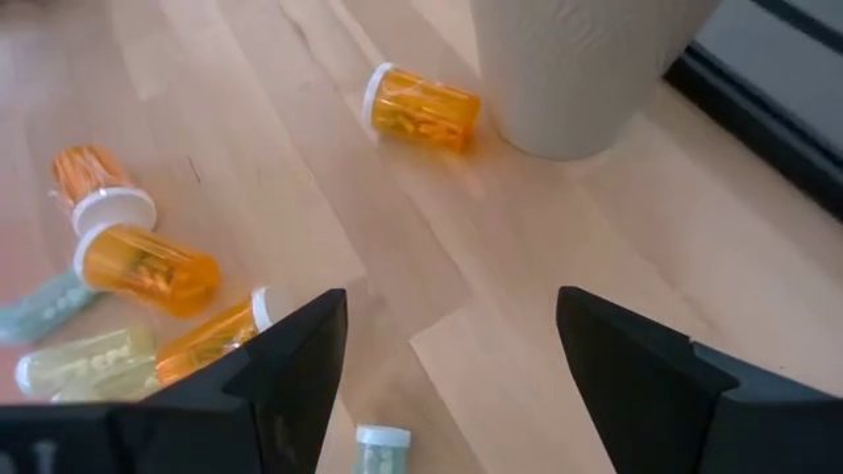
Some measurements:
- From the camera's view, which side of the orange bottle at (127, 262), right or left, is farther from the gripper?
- left
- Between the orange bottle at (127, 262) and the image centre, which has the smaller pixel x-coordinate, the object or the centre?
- the object
